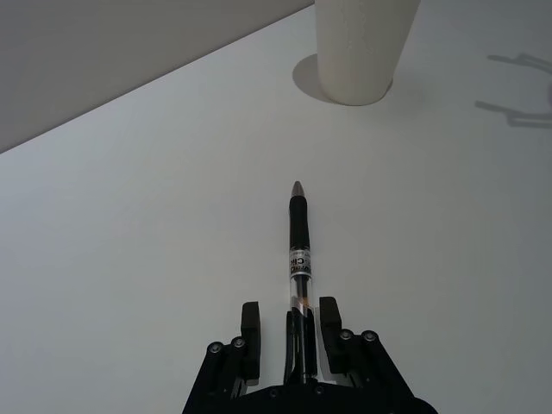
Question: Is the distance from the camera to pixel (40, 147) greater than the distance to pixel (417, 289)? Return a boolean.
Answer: true

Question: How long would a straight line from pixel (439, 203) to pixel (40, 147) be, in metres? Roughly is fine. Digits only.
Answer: 0.29

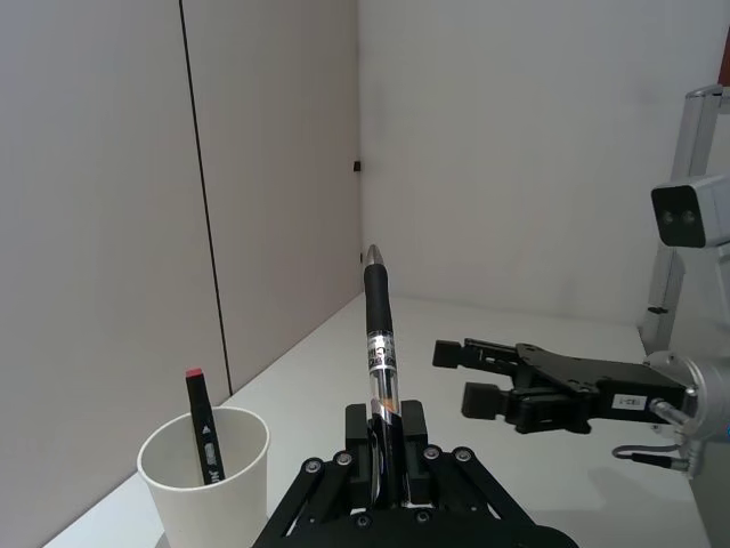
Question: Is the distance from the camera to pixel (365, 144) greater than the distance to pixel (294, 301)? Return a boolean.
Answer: true

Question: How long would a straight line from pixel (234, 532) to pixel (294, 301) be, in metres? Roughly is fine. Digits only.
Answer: 0.41

